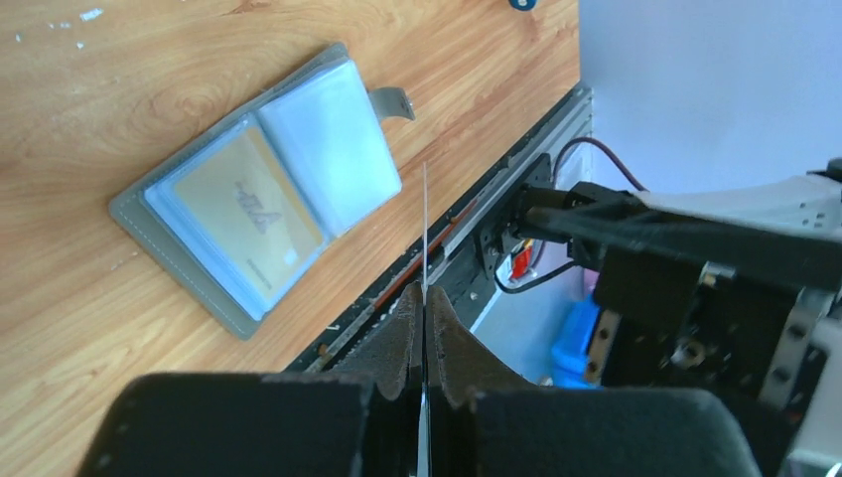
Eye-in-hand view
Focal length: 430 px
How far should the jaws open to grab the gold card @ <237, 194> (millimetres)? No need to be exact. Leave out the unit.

53

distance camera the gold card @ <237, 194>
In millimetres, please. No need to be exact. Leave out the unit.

223

